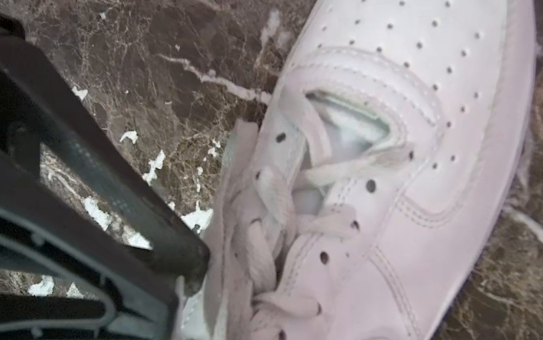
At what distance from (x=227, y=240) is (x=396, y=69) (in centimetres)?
7.2

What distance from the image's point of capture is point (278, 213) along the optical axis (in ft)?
0.375

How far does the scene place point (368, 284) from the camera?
124 millimetres

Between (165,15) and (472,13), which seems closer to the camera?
(472,13)

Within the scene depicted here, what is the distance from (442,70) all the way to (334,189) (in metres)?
0.049

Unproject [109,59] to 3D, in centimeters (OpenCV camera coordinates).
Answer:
(-9.7, -6.0, 25.0)

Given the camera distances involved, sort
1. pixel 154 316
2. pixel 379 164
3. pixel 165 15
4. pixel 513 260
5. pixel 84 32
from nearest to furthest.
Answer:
pixel 154 316 < pixel 379 164 < pixel 513 260 < pixel 165 15 < pixel 84 32

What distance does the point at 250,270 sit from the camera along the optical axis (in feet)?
0.354

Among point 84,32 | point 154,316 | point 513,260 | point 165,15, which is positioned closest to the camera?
point 154,316

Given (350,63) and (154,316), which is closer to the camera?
(154,316)

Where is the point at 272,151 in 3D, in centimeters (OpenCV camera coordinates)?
(0.0, -0.5, 12.9)

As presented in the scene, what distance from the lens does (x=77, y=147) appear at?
0.105 m

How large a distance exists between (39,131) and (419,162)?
0.110 meters

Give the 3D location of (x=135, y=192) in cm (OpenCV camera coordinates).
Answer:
(-3.6, 0.6, 10.5)

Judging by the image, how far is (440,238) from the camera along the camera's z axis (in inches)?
5.28

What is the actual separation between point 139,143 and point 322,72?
5.64 inches

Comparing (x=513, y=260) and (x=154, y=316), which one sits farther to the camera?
(x=513, y=260)

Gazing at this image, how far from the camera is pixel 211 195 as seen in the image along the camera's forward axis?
218 millimetres

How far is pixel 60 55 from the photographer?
26.5 centimetres

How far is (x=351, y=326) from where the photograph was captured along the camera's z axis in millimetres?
120

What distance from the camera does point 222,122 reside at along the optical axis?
0.219m

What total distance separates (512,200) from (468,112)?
2.42 inches

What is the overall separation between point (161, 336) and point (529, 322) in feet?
0.504
